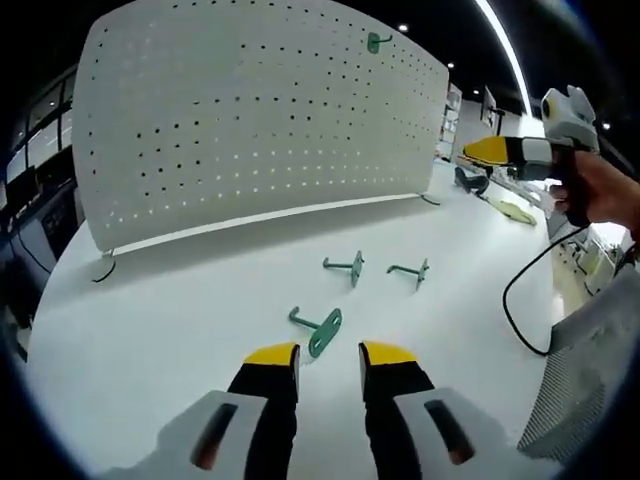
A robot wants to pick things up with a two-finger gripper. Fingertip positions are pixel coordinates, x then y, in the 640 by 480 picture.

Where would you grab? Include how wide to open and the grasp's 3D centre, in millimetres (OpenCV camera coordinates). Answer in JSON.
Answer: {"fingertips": [[310, 326], [341, 345]], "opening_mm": 30, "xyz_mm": [0, 72, 155]}

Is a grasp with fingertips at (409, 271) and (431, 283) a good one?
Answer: Yes

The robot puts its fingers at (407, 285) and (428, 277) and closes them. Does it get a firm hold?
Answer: No

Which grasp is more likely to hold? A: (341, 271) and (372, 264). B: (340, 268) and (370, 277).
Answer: B

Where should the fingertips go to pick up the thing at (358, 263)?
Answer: [[342, 267], [369, 275]]

